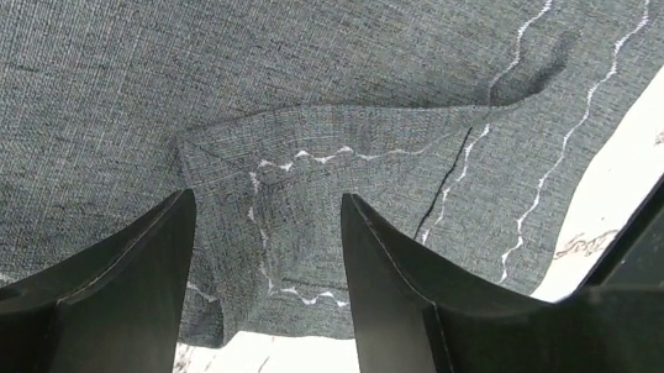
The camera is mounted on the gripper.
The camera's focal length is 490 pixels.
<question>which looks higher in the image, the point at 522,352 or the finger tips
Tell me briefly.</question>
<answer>The finger tips are higher in the image.</answer>
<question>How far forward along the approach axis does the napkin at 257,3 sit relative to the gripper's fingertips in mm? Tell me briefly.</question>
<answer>59 mm in the pointing direction.</answer>
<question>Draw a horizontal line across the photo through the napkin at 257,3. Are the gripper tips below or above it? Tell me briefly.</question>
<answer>In the photo, the gripper tips are below the napkin at 257,3.</answer>
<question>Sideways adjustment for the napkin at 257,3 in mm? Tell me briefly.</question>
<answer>From here, 3 mm to the left.</answer>
